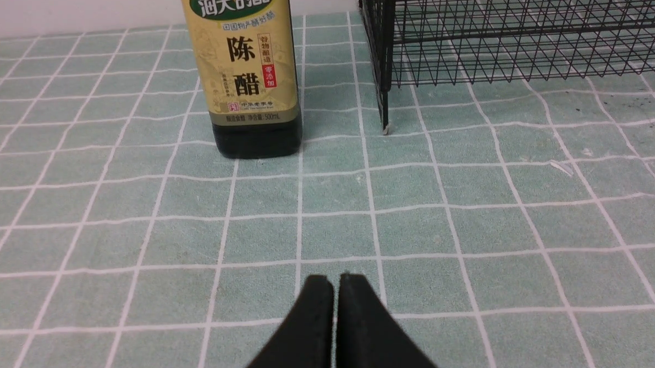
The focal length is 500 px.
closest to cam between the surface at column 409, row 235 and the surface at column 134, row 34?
the surface at column 409, row 235
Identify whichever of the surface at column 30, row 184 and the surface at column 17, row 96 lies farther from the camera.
the surface at column 17, row 96
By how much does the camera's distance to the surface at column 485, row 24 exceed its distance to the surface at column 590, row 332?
25.9 centimetres
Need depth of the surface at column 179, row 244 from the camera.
30.9 centimetres
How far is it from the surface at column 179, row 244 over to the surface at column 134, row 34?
32.3 centimetres
